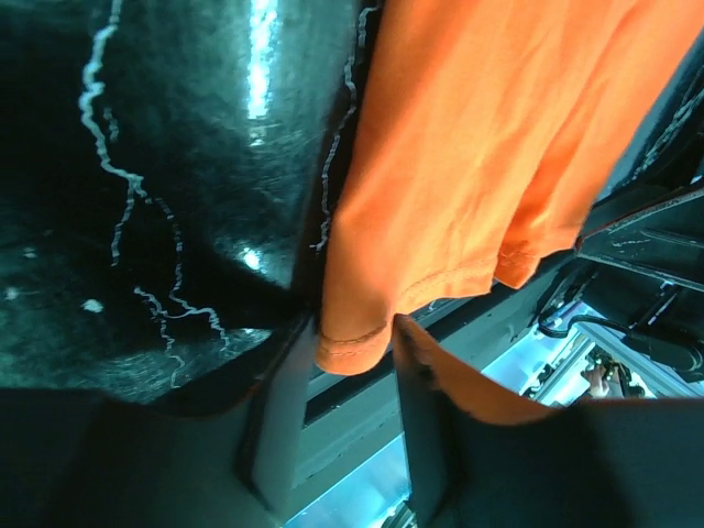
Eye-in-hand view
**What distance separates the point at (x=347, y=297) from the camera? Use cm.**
About 13.6 centimetres.

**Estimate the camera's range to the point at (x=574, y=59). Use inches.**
5.7 inches from the camera.

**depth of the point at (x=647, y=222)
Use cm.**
About 24.6 centimetres from the camera.

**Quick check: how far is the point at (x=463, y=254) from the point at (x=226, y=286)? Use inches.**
I get 4.2 inches.

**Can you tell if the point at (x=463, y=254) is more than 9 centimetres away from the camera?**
yes

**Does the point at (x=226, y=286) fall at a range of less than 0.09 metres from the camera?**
no

